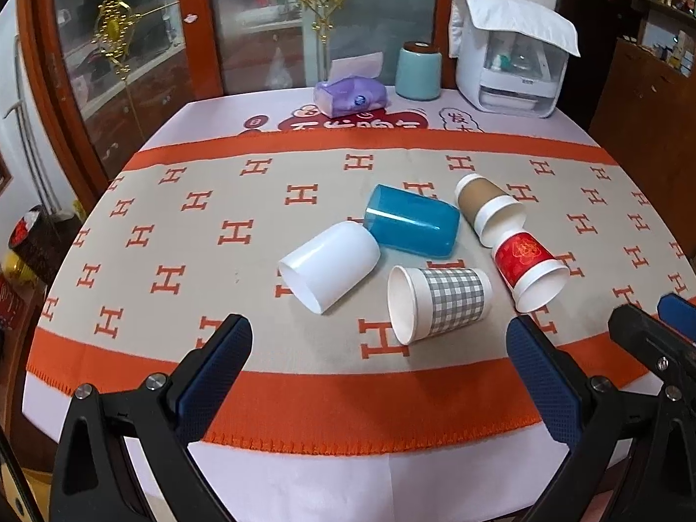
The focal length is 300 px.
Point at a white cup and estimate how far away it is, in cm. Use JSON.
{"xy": [340, 256], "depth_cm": 28.7}
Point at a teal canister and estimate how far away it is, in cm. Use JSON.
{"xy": [419, 65], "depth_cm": 61.3}
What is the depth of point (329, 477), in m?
0.187
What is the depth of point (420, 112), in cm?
63.3
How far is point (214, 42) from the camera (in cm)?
60.7
